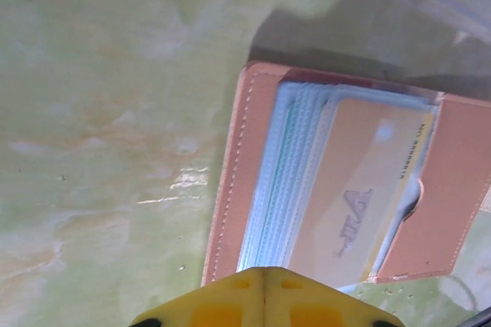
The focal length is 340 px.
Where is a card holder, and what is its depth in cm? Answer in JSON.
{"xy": [279, 144], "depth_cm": 11.5}
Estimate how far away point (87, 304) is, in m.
0.112
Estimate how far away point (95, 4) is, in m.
0.080
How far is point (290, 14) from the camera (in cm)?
10.8
